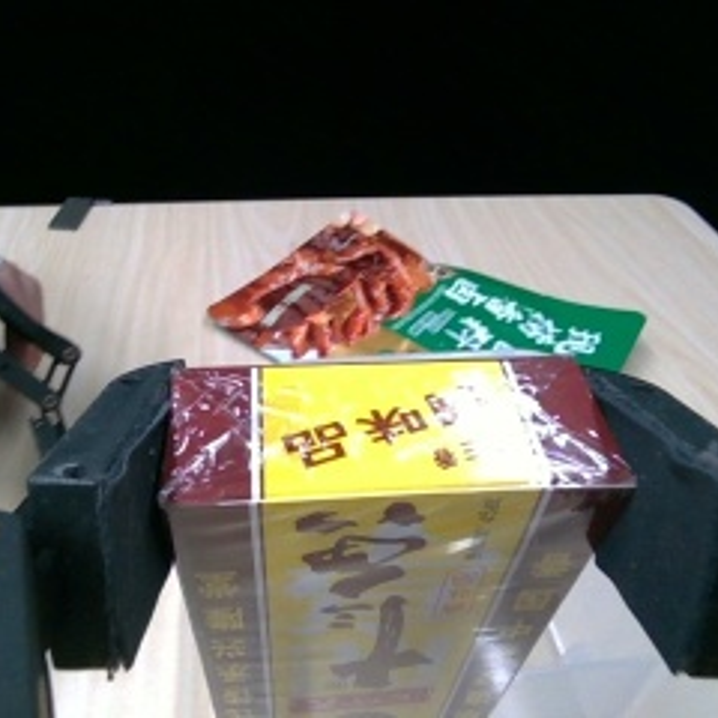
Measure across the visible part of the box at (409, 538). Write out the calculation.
True size ≈ 5.3 cm
Endpoints: (176, 546), (600, 533)
Apparent size = √((600 - 176)² + (546 - 533)²) = 424 px
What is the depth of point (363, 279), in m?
0.43
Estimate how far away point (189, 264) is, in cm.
46.2
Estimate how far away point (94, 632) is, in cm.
6.9
